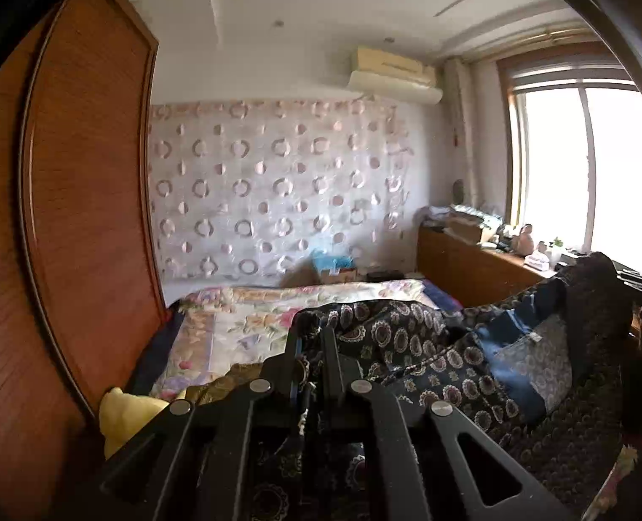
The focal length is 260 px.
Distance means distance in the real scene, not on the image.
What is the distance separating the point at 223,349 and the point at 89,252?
58.9 cm

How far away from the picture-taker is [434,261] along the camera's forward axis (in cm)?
218.3

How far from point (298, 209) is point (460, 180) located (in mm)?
1539

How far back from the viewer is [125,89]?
0.611m

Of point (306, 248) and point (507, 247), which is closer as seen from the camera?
point (507, 247)

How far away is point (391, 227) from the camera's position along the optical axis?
7.464 ft

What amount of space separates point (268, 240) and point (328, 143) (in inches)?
36.44

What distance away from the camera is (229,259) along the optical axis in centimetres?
202.4

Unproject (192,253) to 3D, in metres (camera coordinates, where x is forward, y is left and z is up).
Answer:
(1.939, 1.038, 0.069)

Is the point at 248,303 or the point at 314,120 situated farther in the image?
the point at 314,120

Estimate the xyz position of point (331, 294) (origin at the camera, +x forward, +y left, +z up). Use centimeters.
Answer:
(143.8, -5.7, -18.7)

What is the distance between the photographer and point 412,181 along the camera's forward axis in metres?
2.204

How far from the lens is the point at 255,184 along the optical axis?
191.6 centimetres

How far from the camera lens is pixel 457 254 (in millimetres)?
1885

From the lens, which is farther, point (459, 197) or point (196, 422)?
point (459, 197)

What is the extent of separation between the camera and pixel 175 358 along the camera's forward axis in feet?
2.504

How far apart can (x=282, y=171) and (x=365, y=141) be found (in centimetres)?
74.4

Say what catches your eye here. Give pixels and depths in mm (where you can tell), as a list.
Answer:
- folded olive cloth [234,375]
- yellow pillow [124,415]: 322 mm
- wooden wardrobe [78,225]
- dark patterned garment [457,352]
- bed [250,322]: 1105 mm
